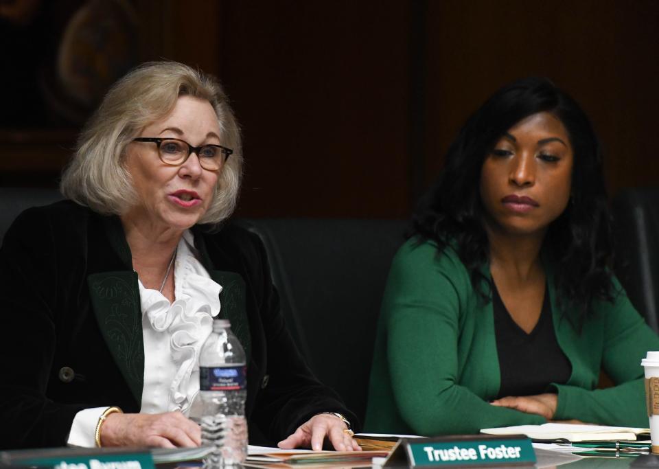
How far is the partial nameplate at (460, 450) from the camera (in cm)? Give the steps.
Edges: (386, 458), (535, 451)
True size ≈ 22.0 cm
Apparent size = √((535 − 386)² + (458 − 451)²) = 149 px
Focal length ≈ 4190 px
Depth = focal length × true size ÷ apparent size = 4190 × 22.0 ÷ 149 = 618.7 cm
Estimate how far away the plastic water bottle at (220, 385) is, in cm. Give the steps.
Edges: (221, 319), (224, 468)
True size ≈ 22.3 cm
Apparent size = √((224 − 221)² + (468 − 319)²) = 149 px
Depth = focal length × true size ÷ apparent size = 4190 × 22.3 ÷ 149 = 627.1 cm
